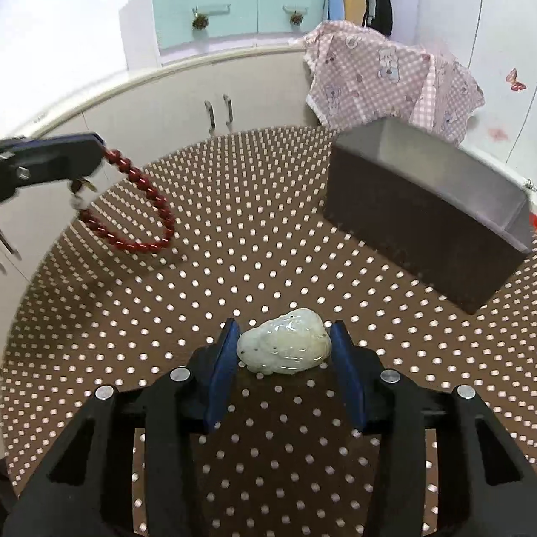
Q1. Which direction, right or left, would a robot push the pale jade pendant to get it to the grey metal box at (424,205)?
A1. right

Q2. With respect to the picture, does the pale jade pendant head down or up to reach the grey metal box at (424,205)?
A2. up

